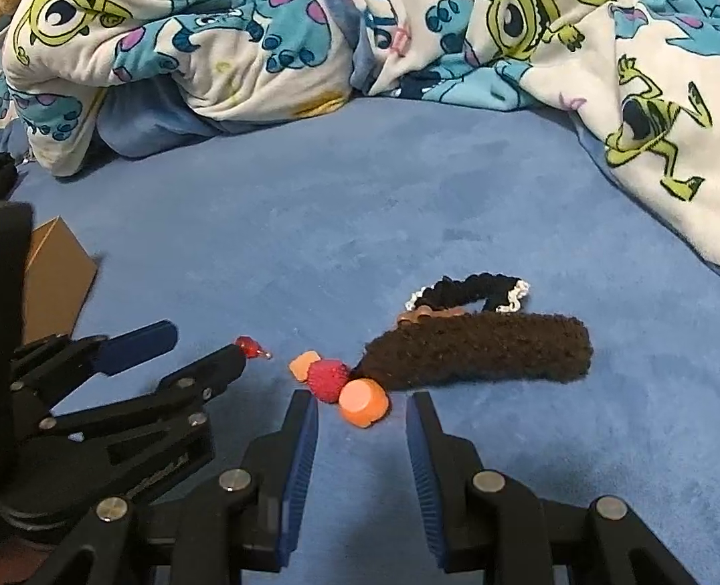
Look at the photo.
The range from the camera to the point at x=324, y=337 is 26.3 cm.
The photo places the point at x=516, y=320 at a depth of 19.6 cm.
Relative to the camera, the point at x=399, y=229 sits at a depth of 31.8 cm.
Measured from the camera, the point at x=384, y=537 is 17.0 cm away.
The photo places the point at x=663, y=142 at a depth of 23.4 cm.
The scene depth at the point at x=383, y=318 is 26.2 cm.
